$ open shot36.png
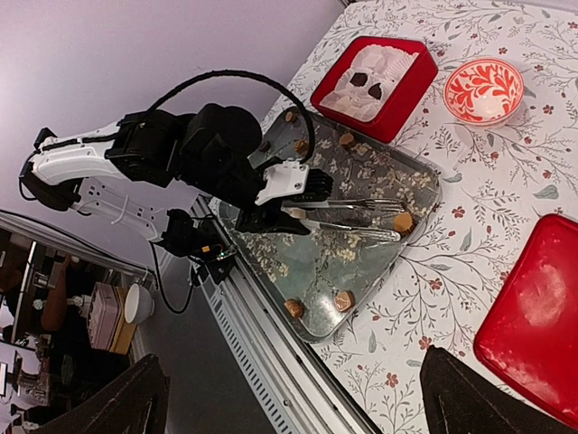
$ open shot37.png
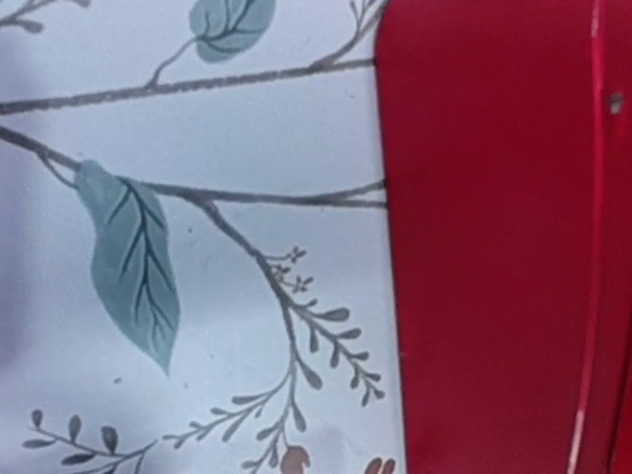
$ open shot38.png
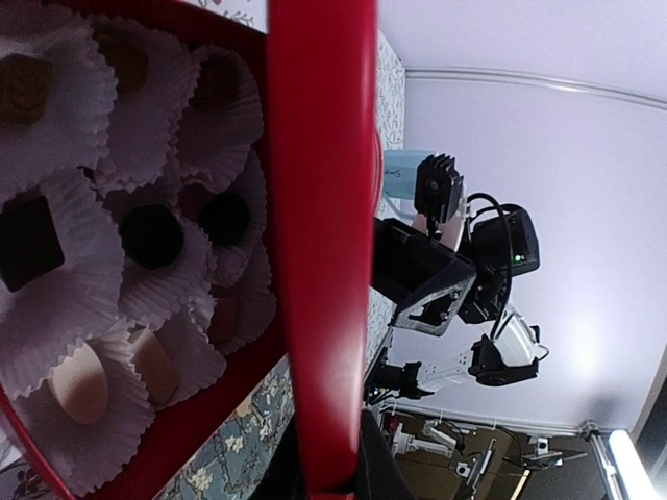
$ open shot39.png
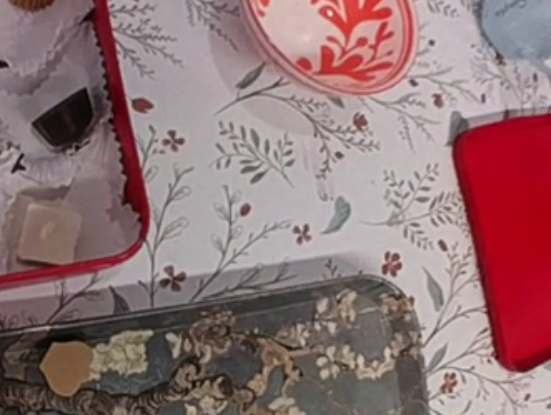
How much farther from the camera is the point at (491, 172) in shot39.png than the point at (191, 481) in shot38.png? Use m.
0.214 m
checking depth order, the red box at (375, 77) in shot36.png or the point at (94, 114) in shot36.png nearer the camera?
The red box at (375, 77) in shot36.png
